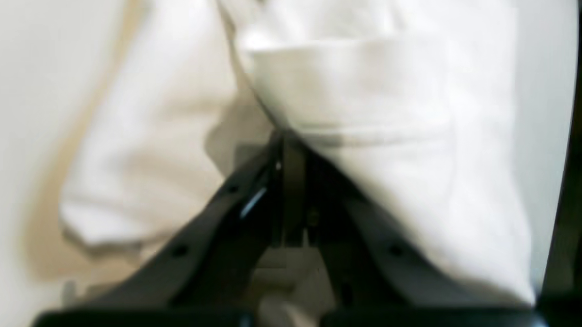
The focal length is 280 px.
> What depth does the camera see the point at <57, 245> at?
11.4cm
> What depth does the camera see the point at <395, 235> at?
6.9cm
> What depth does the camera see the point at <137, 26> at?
13.6cm
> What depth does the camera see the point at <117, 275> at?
12.0cm
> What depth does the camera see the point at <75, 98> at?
12.2cm
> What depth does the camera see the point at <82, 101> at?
12.3cm
